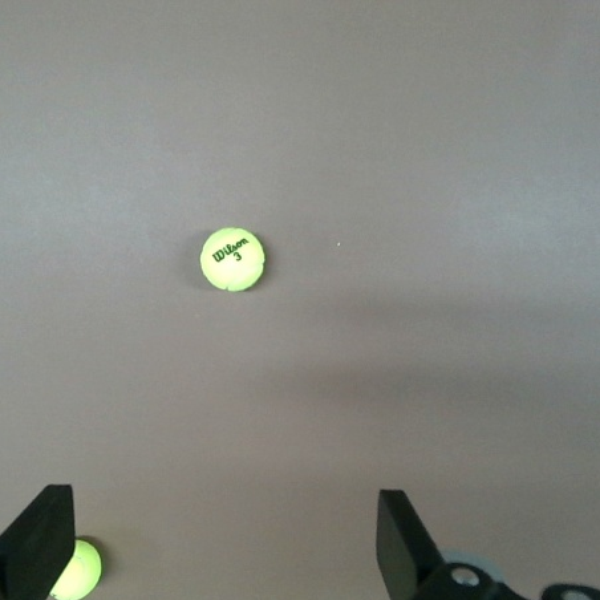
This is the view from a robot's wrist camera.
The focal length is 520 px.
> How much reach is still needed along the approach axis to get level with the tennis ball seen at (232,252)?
38 cm
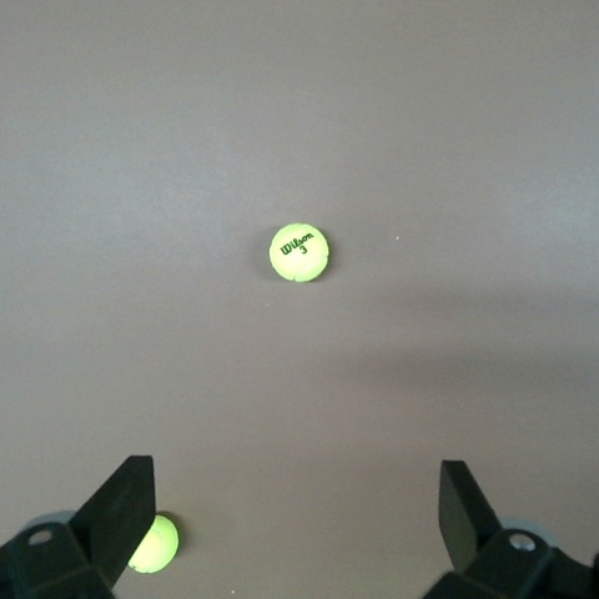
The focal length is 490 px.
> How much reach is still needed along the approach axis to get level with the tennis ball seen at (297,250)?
39 cm
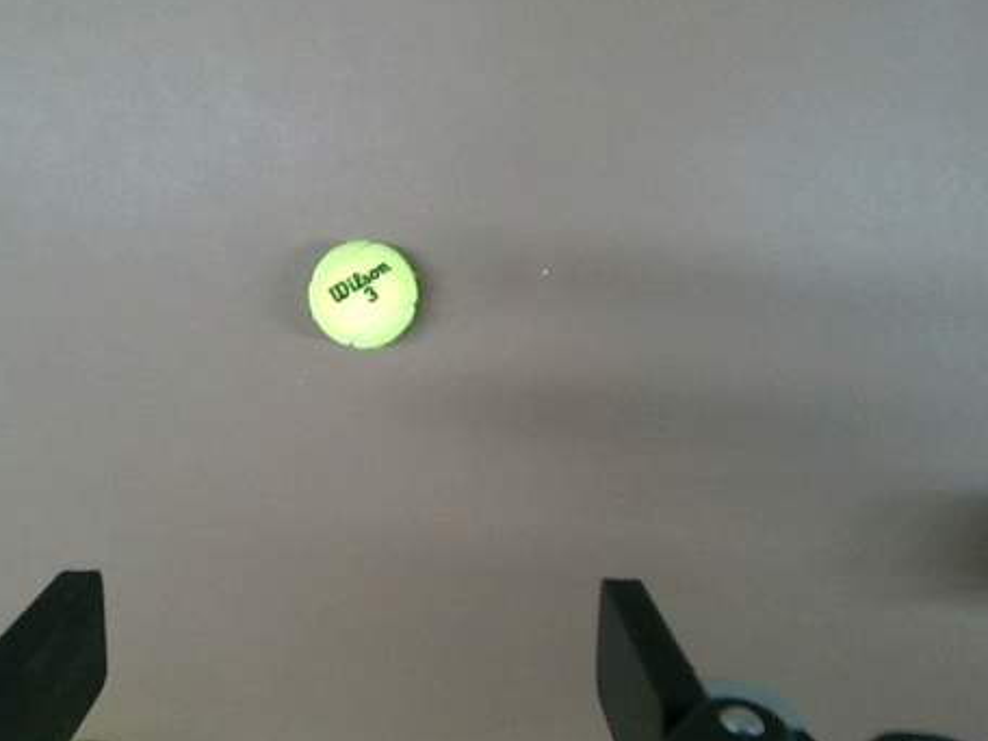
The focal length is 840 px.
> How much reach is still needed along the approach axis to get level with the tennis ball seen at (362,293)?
35 cm
